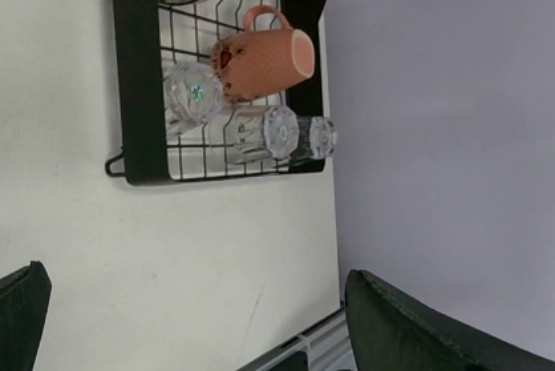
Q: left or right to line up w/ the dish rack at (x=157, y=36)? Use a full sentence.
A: With the gripper as reference, the dish rack at (x=157, y=36) sits to the left.
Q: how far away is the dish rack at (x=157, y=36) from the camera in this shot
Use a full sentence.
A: The dish rack at (x=157, y=36) has a depth from the camera of 0.397 m.
